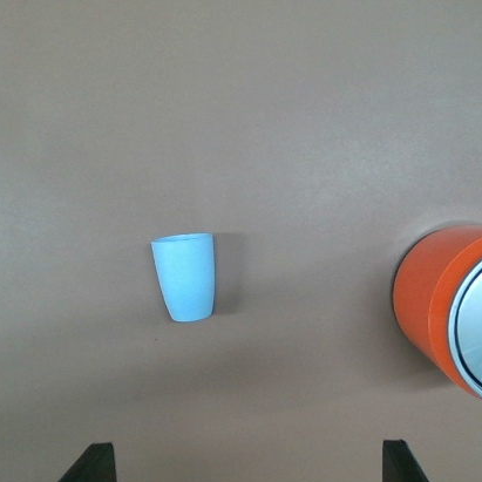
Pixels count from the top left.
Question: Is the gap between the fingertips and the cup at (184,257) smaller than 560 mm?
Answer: yes

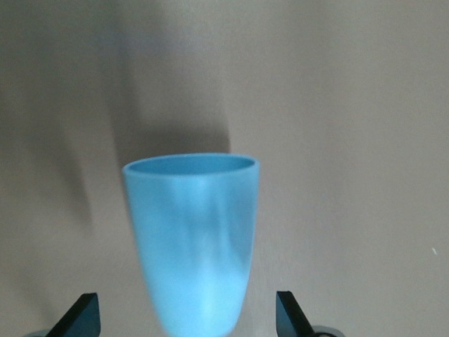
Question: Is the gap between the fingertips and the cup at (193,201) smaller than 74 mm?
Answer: yes

